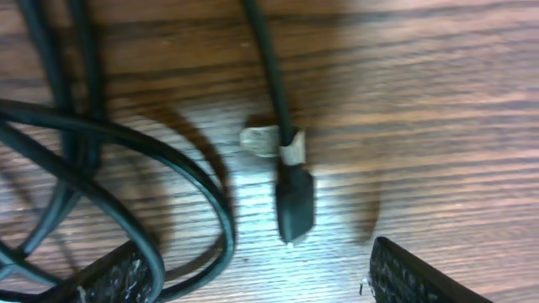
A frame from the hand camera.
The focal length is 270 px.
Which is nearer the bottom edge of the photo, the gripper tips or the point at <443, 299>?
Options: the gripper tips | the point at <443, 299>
the point at <443, 299>

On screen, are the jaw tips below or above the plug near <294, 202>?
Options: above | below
below

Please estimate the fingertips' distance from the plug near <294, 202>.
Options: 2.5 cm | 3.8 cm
2.5 cm

